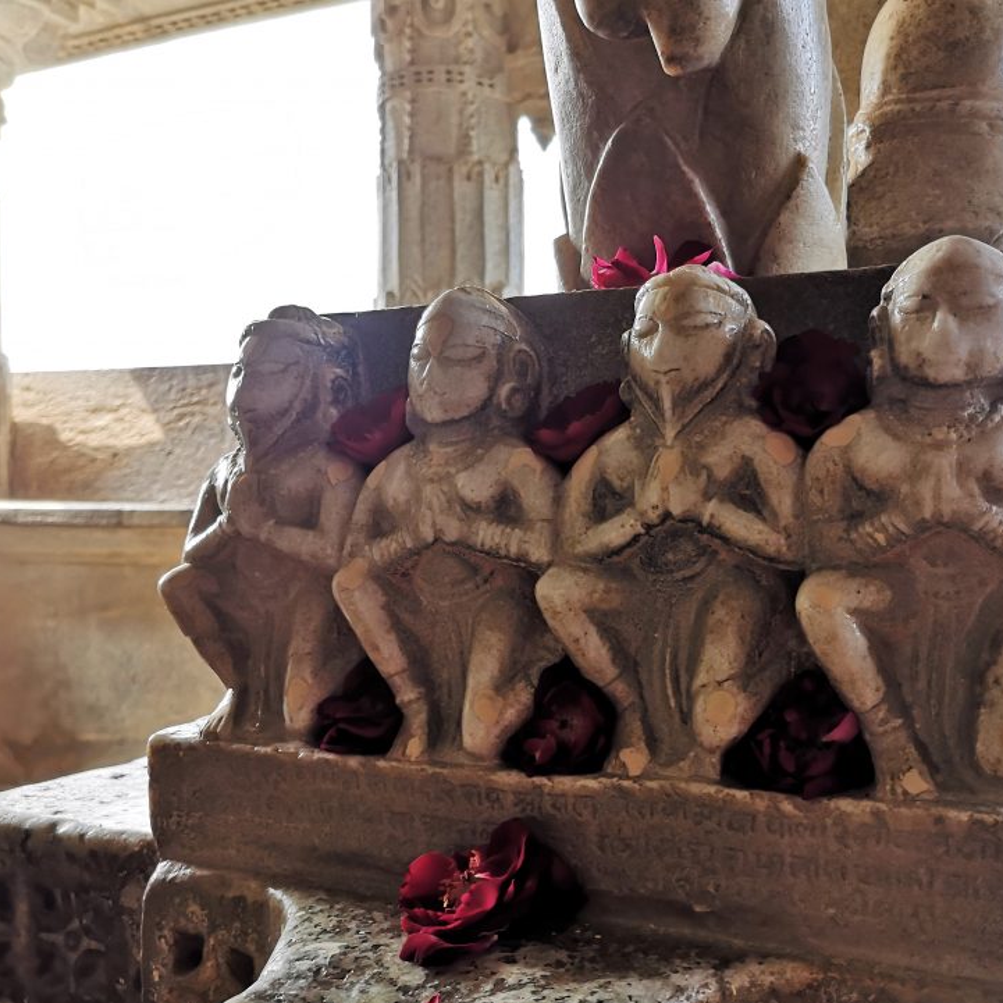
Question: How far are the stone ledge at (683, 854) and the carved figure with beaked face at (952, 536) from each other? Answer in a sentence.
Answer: distance from the stone ledge at (683, 854) to the carved figure with beaked face at (952, 536) is roughly 16.5 centimeters

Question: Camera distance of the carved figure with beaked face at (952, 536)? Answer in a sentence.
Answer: The camera sees the carved figure with beaked face at (952, 536) at a depth of 54.7 centimeters.

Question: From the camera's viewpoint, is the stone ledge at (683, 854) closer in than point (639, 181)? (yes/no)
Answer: yes

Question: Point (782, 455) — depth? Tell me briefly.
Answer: Point (782, 455) has a depth from the camera of 56.9 centimeters.

